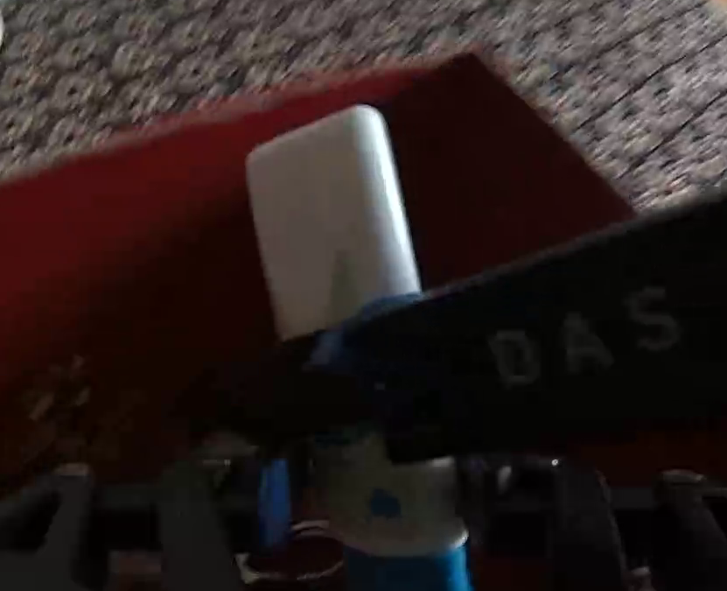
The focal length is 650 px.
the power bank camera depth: 12.2 cm
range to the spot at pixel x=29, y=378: 23.9 cm
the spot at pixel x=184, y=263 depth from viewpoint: 23.8 cm
